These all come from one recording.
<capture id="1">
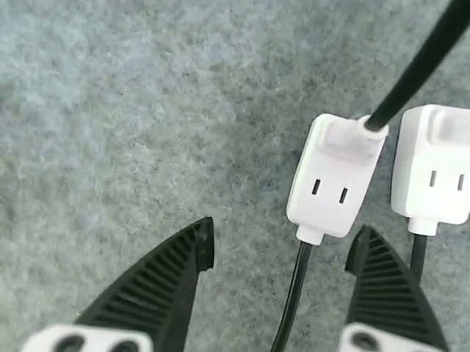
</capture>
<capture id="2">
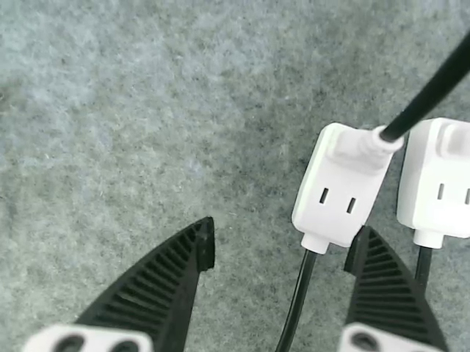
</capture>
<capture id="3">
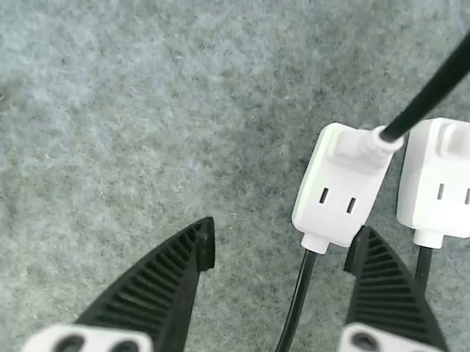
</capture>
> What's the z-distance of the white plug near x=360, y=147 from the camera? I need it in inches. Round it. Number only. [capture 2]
5
